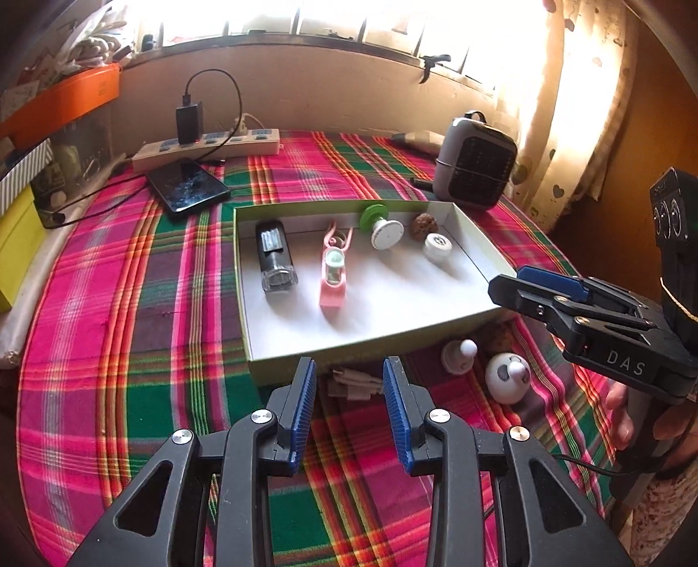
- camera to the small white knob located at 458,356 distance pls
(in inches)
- around 6.9 inches
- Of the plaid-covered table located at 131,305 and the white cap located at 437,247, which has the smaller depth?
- the plaid-covered table
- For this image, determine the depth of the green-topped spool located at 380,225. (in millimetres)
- around 240 millimetres
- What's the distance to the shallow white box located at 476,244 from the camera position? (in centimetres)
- around 26.5 centimetres
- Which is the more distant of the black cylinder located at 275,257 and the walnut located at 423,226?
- the walnut
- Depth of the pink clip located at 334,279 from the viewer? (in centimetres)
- around 19.6 centimetres
